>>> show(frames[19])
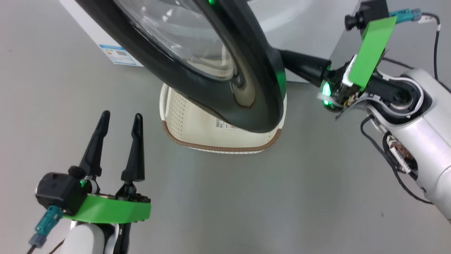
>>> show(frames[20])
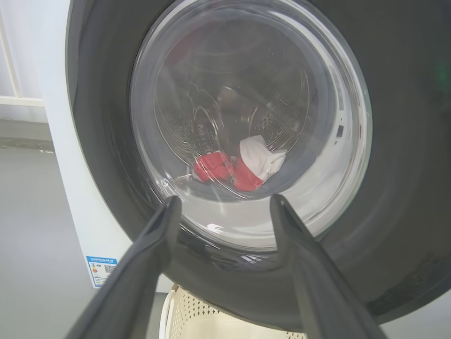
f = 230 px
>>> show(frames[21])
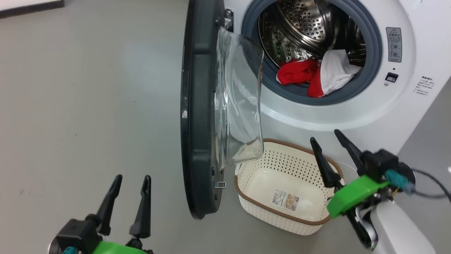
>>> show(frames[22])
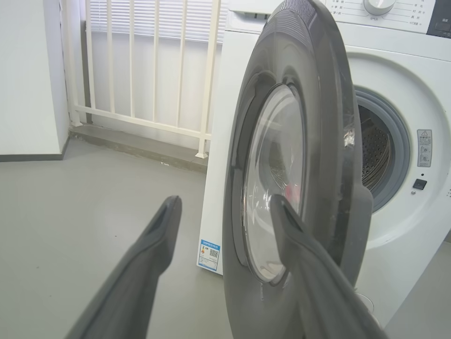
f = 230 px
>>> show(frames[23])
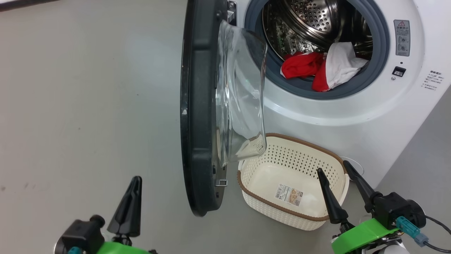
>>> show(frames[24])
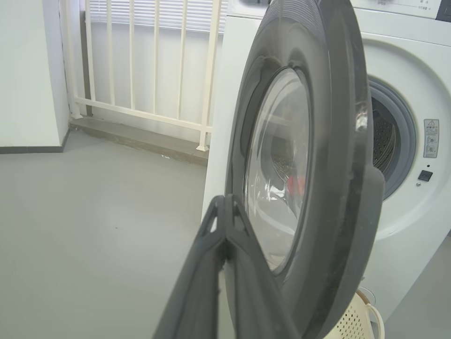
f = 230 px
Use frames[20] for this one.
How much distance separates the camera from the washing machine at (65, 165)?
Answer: 0.386 metres
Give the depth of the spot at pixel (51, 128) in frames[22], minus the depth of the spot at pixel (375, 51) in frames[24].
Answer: 0.986 metres
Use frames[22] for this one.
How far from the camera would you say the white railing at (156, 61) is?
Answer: 1.479 metres
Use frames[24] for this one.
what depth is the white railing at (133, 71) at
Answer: 1.545 metres
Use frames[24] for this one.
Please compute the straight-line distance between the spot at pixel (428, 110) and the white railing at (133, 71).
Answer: 1.597 metres
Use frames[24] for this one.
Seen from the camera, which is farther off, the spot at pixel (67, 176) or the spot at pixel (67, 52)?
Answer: The spot at pixel (67, 52)
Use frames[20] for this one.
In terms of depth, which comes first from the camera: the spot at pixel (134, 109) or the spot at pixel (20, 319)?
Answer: The spot at pixel (134, 109)
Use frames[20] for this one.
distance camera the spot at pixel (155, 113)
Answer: 0.395 metres
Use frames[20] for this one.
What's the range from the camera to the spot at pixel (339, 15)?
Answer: 0.272 metres
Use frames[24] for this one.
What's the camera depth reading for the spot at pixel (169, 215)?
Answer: 1.013 metres
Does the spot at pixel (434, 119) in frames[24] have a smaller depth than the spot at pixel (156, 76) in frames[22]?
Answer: Yes
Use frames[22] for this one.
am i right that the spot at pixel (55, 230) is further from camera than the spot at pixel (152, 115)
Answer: No
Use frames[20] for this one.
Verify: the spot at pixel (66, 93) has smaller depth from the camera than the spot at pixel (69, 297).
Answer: Yes
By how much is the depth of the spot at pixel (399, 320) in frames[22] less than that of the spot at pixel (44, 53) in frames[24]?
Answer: 0.589 metres
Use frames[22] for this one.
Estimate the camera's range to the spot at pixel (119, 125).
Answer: 1.811 metres
